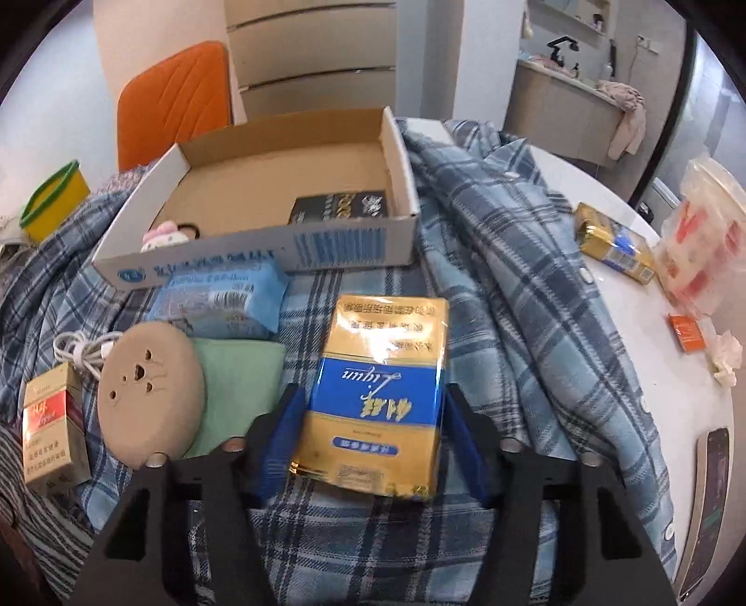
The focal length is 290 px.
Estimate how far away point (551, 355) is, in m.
0.11
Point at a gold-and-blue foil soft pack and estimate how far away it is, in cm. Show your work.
Pixel: (383, 396)
Edge pixels: (312, 391), (442, 400)
Size in the image = √((442 − 312)² + (400 − 391)²) = 130 px
True size ≈ 5.1 cm
Distance = focal length × true size / size in the image = 290 × 5.1 / 130 = 11.4 cm
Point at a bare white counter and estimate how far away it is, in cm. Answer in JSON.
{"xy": [606, 299], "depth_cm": 16.4}
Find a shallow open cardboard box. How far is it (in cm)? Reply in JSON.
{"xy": [261, 252], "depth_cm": 15.3}
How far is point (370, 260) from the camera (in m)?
0.17
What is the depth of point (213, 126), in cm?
33.9
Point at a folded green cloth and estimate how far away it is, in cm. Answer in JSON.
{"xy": [238, 382], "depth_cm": 12.4}
